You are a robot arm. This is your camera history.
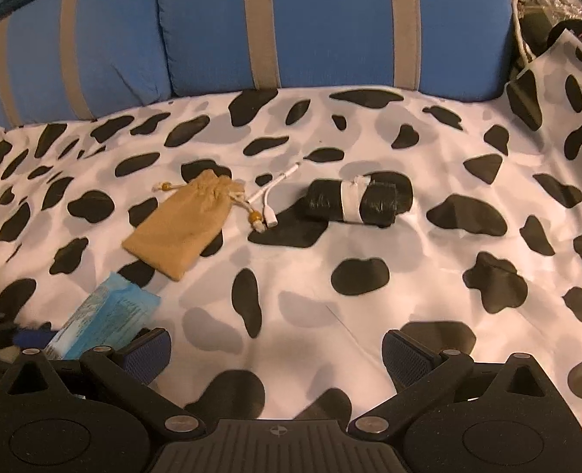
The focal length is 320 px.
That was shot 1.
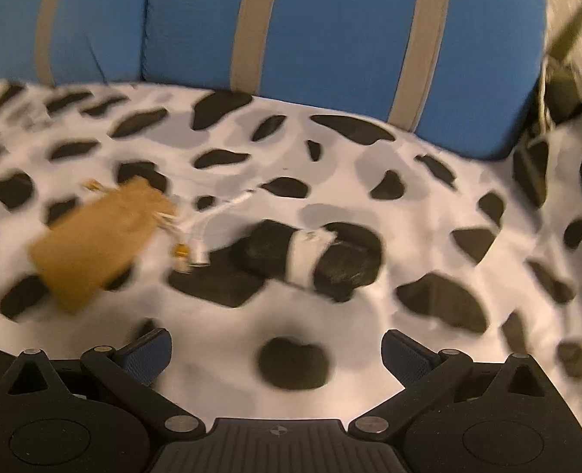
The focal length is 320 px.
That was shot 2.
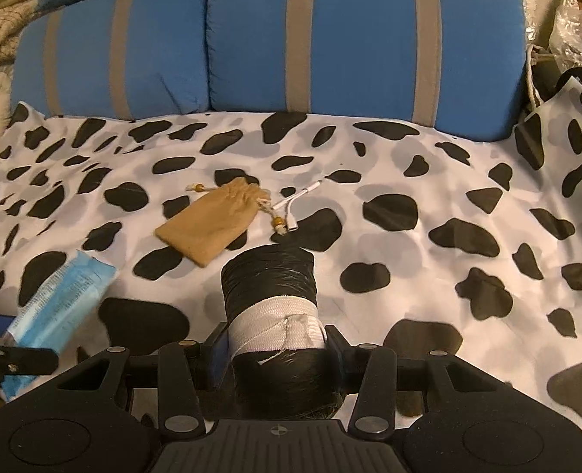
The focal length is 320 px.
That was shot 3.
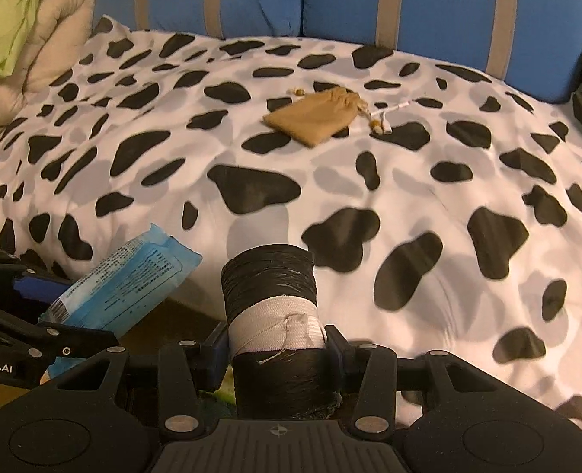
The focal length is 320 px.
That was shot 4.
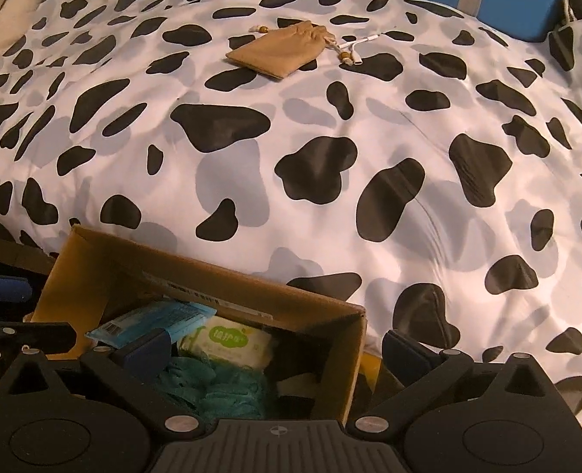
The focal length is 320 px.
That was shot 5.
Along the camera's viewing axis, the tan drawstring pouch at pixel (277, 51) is 13.7 inches out.
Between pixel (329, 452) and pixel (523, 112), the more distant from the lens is pixel (523, 112).
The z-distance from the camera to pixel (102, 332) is 10.6 inches.
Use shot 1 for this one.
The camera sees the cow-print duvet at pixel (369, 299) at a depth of 9.7 inches.
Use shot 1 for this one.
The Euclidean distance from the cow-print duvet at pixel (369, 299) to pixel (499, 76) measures 17.2 inches.
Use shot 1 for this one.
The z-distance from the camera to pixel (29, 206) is 15.5 inches.
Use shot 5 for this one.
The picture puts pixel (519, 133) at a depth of 11.1 inches.
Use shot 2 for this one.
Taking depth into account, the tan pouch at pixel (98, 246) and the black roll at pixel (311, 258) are 6.4 inches apart.
